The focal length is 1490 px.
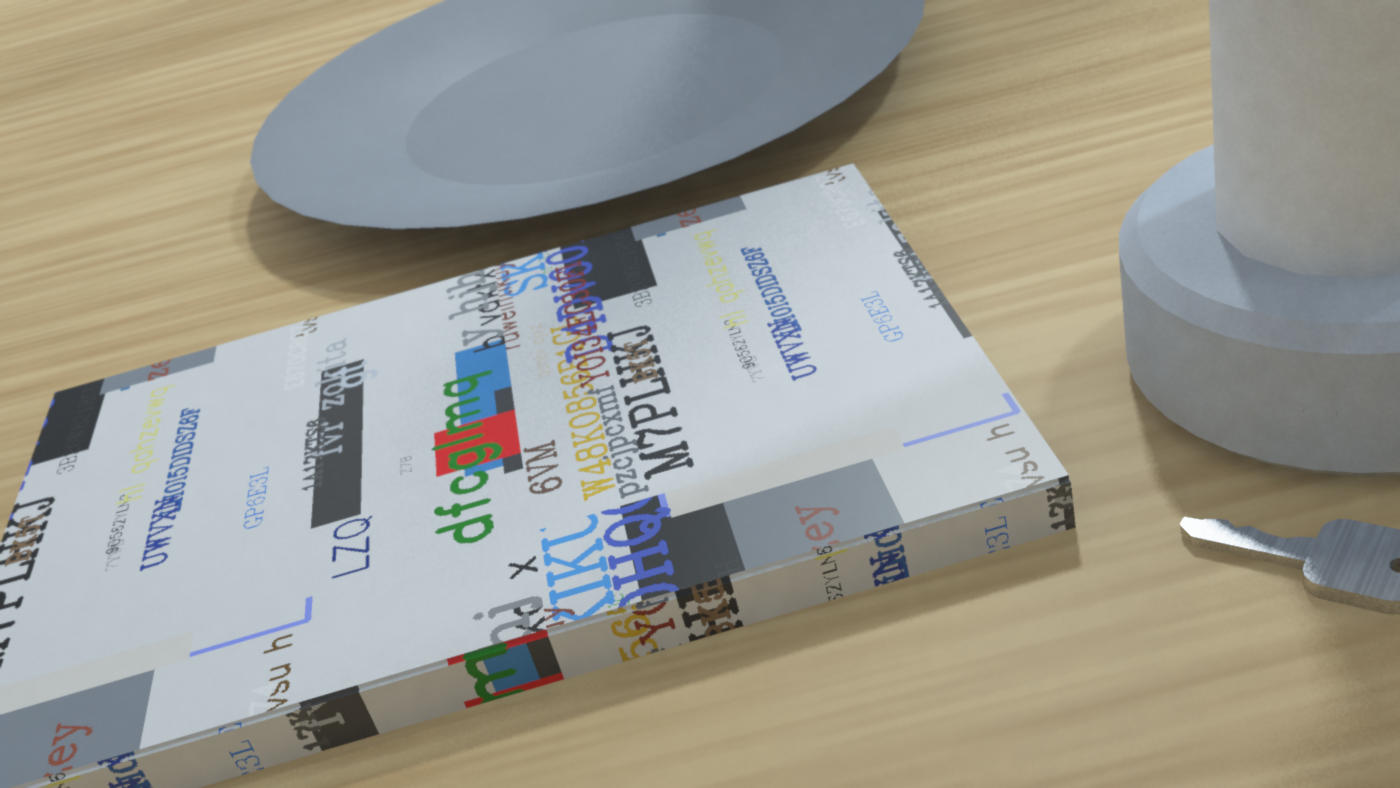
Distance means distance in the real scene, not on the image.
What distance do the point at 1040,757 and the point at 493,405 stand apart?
159mm

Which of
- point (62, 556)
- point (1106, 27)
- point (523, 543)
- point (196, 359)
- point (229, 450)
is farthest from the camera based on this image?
point (1106, 27)

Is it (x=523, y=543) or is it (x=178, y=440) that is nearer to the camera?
(x=523, y=543)

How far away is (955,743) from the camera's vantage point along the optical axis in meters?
0.253

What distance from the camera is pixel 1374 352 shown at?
26.5 cm

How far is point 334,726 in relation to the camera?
283 millimetres

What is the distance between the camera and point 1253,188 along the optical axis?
28.3 centimetres

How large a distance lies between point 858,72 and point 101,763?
0.965 feet

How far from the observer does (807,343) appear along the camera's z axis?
344mm

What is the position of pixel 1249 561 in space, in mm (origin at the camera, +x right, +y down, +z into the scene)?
(101, 31, 273)

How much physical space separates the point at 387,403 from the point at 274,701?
9.9cm

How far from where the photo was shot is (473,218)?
0.430 meters

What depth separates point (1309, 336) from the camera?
27.0 cm

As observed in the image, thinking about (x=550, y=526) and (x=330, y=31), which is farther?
(x=330, y=31)

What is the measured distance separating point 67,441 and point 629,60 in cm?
25.1

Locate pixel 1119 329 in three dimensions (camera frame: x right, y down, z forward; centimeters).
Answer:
(9.7, -1.5, 34.3)

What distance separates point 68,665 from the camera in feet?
1.001
